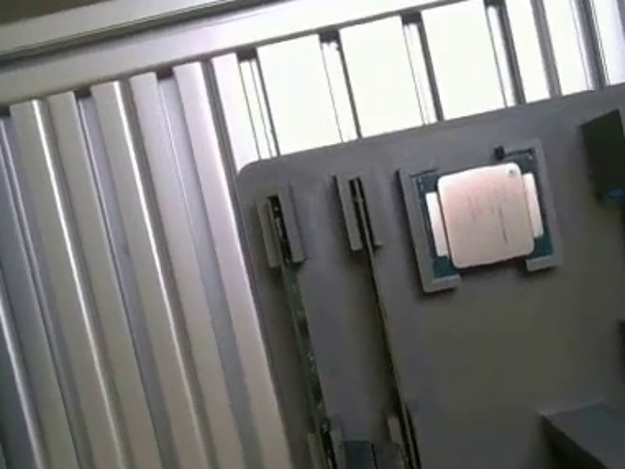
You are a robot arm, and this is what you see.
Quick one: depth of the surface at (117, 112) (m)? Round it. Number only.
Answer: 0.31
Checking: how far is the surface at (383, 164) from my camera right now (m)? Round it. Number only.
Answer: 0.30
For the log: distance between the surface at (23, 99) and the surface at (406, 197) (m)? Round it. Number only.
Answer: 0.19
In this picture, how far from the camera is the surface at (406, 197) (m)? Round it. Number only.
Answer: 0.29
